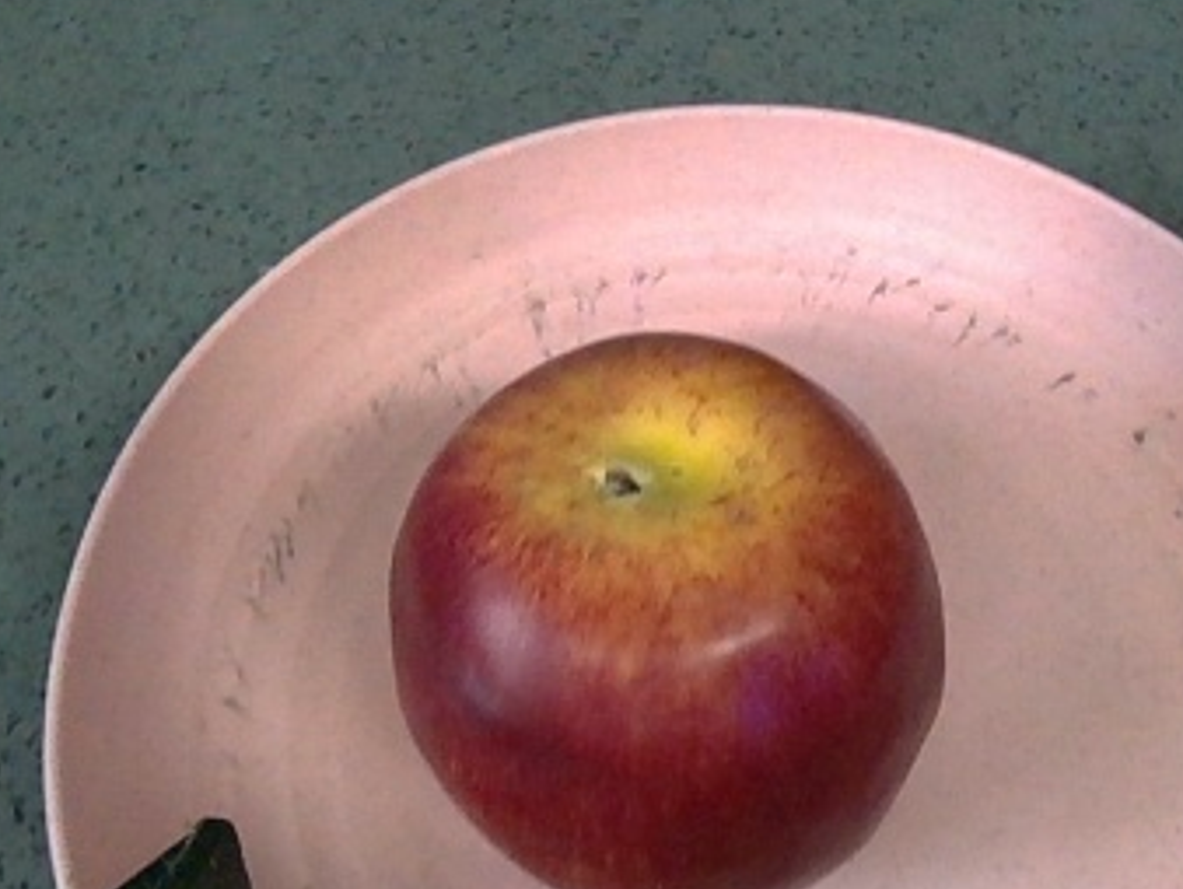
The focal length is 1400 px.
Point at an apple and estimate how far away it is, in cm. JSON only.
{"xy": [663, 617], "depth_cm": 16.6}
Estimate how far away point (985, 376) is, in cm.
27.2
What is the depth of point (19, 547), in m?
0.252
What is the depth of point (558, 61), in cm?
32.0
